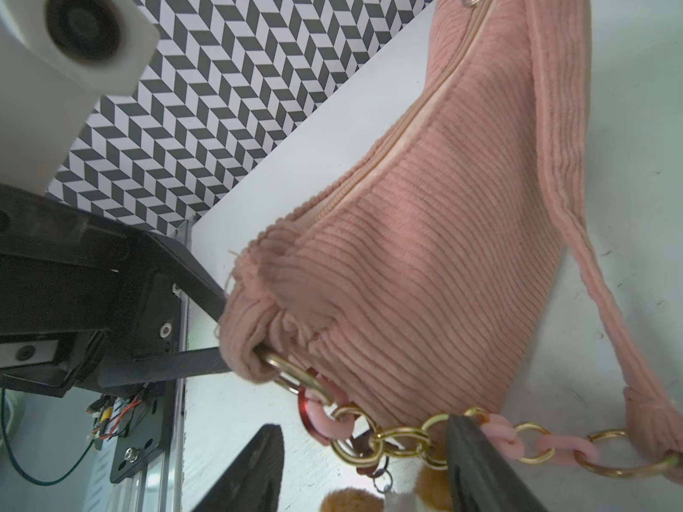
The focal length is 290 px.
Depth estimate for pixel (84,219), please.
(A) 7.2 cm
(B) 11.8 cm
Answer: B
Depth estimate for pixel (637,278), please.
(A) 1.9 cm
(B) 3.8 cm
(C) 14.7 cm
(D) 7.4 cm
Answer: C
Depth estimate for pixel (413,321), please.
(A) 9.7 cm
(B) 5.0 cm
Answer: A
